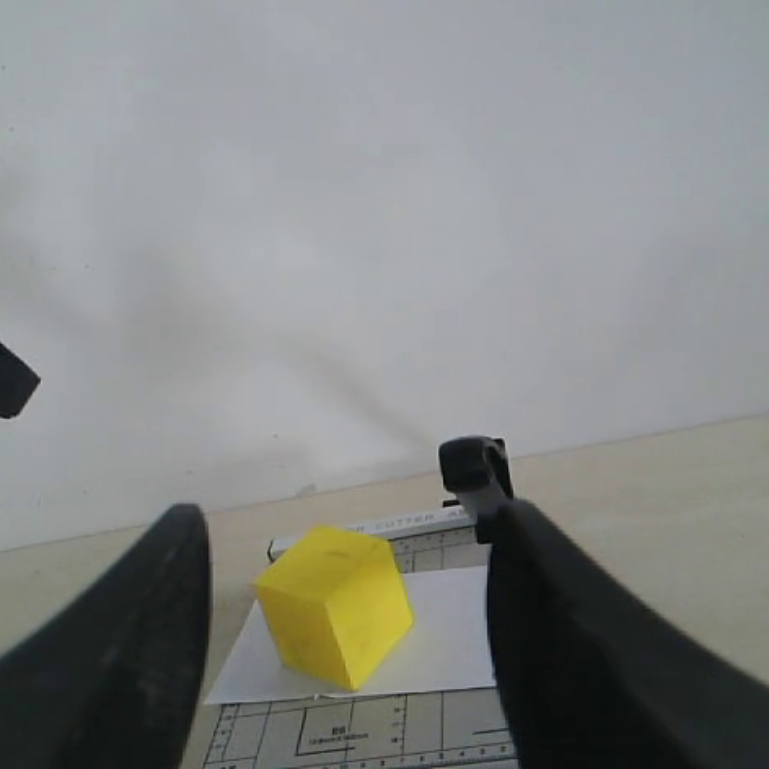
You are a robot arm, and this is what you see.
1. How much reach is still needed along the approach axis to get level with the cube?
0.264 metres
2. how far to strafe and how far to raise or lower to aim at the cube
0.006 metres to the left, 0.219 metres down
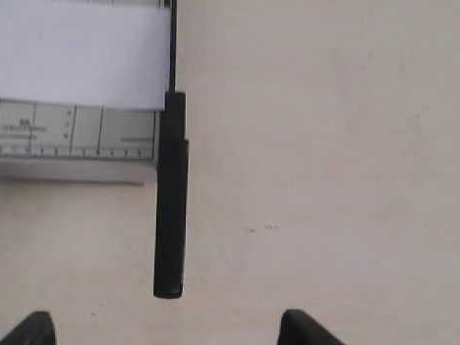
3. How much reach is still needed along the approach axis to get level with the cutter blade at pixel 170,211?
0.174 metres
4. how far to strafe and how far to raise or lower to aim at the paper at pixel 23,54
0.113 metres to the left, 0.056 metres up
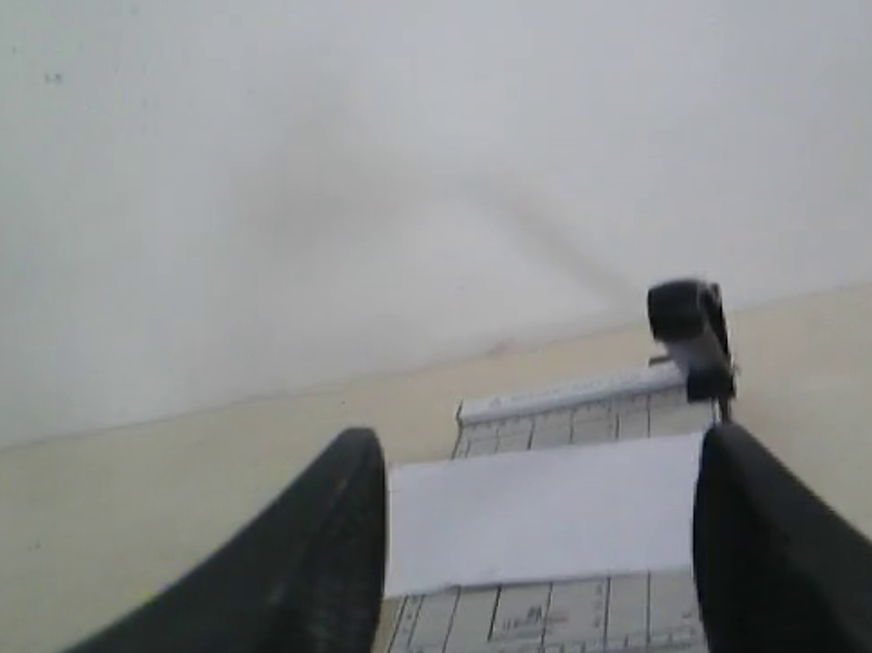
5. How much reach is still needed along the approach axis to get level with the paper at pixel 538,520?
0.318 metres
